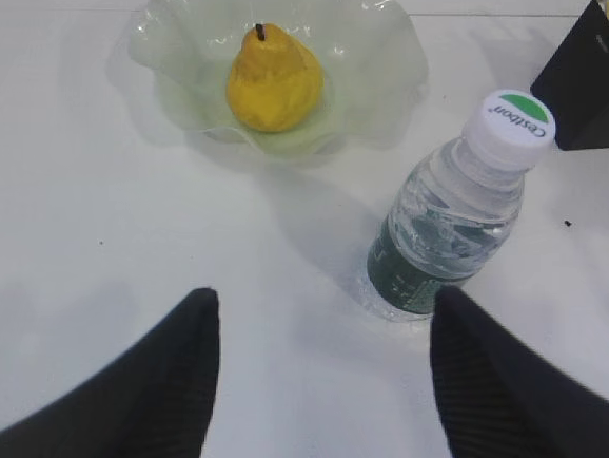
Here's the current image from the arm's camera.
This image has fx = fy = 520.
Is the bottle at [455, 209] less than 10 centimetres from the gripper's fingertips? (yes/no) no
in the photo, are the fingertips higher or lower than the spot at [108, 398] higher
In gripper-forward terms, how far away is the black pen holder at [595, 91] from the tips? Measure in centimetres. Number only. 29.9
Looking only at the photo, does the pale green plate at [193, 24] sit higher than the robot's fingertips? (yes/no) yes
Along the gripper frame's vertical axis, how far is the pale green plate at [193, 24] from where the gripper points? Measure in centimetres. up by 4.7
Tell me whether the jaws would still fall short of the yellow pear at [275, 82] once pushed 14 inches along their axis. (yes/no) no
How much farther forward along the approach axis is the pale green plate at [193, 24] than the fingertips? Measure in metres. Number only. 0.342
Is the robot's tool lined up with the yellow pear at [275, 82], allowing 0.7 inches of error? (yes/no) no
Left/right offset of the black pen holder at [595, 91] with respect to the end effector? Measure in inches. right by 8.2
